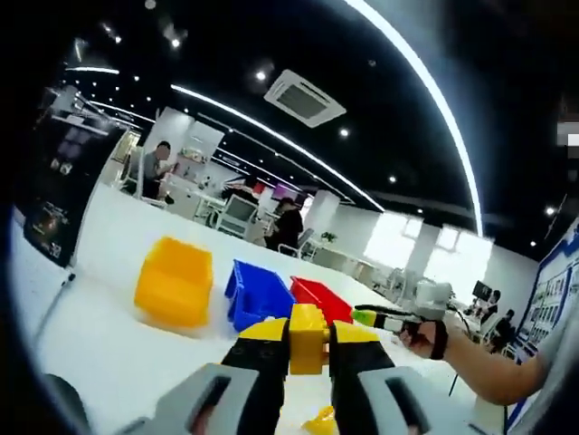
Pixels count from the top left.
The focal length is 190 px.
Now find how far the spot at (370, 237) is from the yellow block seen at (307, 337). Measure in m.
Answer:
5.74 metres
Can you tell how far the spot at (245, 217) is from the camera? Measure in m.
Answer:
2.65 metres
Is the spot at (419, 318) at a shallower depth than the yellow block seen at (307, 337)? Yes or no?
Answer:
no
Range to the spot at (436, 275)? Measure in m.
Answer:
3.88 metres
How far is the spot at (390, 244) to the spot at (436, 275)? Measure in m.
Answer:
1.68 metres
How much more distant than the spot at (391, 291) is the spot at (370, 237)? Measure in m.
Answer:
1.51 metres
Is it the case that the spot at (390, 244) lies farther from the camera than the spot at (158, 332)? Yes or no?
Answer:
yes
